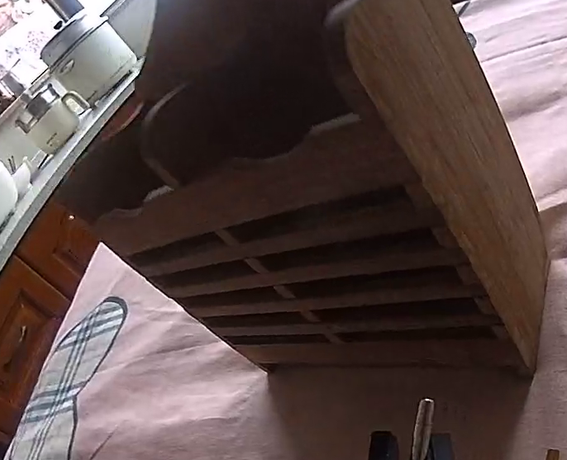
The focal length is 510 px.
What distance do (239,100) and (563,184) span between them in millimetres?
150

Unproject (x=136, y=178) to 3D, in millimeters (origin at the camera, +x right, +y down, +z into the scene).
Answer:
(-62, -23, 207)

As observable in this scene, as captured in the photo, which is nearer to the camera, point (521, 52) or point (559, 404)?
point (559, 404)

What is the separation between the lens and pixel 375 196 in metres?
0.124

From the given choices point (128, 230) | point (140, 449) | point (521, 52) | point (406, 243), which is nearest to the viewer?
point (406, 243)

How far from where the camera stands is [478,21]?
389 millimetres

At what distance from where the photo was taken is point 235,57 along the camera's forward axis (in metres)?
0.179

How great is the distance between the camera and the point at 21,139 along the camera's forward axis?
1551 millimetres

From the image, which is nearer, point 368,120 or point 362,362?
point 368,120

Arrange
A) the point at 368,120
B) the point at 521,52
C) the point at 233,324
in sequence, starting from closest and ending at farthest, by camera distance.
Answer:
the point at 368,120 → the point at 233,324 → the point at 521,52

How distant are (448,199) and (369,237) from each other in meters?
0.026

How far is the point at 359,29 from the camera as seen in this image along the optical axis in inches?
3.97

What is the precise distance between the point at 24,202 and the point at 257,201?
4.214 feet

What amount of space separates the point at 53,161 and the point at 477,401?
1454 mm

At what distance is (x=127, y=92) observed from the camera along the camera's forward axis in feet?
4.791

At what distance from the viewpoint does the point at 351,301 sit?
0.167 meters

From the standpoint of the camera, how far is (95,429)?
1.041ft

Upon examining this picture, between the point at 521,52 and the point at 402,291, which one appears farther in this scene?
the point at 521,52

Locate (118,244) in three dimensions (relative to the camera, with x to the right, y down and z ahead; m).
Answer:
(-0.068, 0.004, 0.201)

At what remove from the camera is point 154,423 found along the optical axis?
10.94 inches

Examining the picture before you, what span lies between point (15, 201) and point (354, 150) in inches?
55.35

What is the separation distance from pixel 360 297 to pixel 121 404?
22.5 cm

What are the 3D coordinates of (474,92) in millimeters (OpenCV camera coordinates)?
(54, -43, 140)
